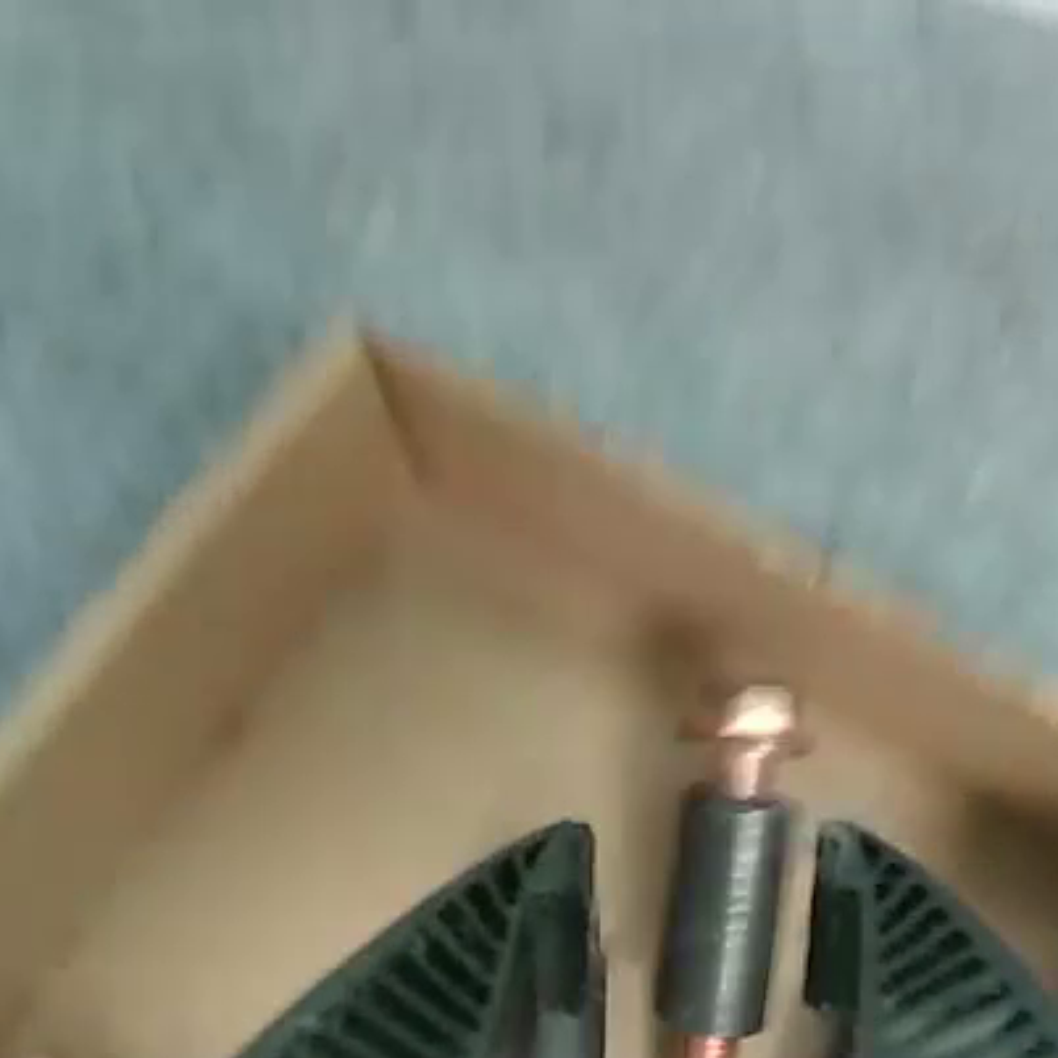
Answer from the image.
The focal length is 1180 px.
The black sleeve sits 180 mm from the camera.
The cardboard box sits 180 mm from the camera.
The distance separating the black sleeve at x=725, y=909 and the cardboard box at x=217, y=659 is roughly 86 mm.
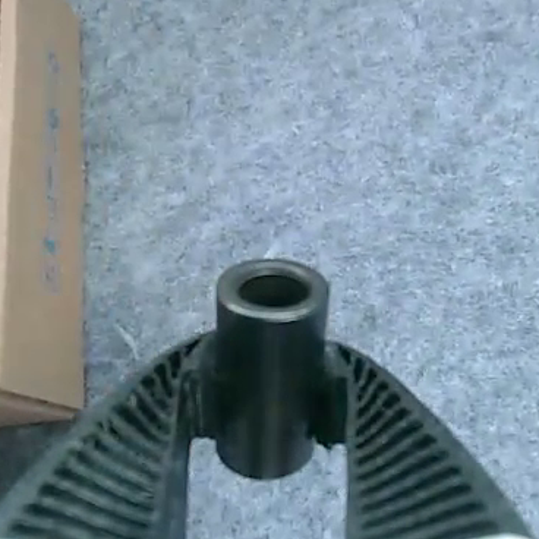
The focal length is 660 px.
The sleeve sits 106 mm from the camera.
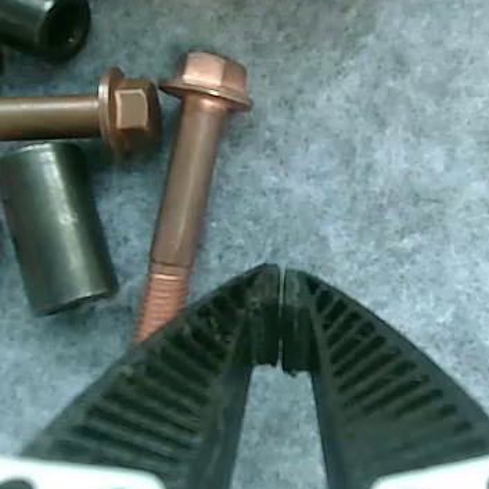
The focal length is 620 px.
The sleeve sits 129 mm from the camera.
